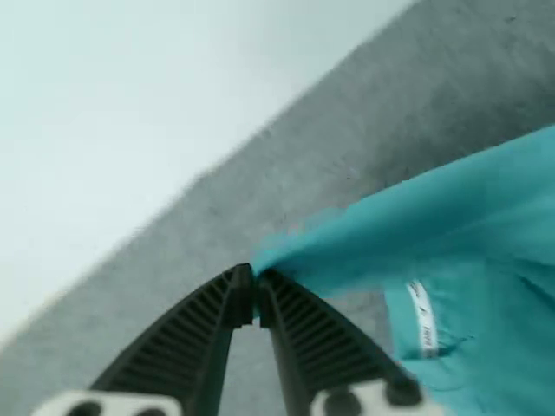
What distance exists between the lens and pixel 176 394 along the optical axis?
7.9 cm

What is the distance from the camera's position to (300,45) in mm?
333

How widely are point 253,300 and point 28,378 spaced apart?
472 millimetres

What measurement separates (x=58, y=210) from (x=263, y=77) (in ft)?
0.746

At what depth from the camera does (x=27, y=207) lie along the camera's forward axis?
1.145ft

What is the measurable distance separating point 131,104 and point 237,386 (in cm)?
24.6

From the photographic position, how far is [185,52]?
29.9cm

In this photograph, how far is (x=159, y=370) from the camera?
3.33 inches

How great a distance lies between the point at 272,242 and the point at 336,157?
0.093 meters

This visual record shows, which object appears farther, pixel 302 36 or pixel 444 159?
pixel 302 36

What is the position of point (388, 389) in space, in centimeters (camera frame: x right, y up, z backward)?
(2.2, -3.5, -7.6)

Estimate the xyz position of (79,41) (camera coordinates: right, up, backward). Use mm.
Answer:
(-129, 110, -258)

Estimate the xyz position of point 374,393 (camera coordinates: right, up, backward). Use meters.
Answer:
(0.019, -0.035, -0.075)

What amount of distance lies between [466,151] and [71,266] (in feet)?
1.364

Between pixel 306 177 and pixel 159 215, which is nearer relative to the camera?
pixel 306 177

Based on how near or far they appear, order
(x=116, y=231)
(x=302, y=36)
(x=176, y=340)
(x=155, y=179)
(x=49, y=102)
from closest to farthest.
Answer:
(x=176, y=340), (x=49, y=102), (x=302, y=36), (x=155, y=179), (x=116, y=231)

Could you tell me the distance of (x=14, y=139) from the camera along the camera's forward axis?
0.956 ft

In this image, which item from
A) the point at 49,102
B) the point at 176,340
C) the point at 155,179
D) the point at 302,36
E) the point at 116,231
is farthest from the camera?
the point at 116,231

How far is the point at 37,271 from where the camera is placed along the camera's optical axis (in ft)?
1.402

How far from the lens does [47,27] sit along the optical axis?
242mm

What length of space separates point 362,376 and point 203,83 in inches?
11.51

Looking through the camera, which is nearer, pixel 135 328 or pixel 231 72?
pixel 231 72

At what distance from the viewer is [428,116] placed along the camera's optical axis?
30.7cm
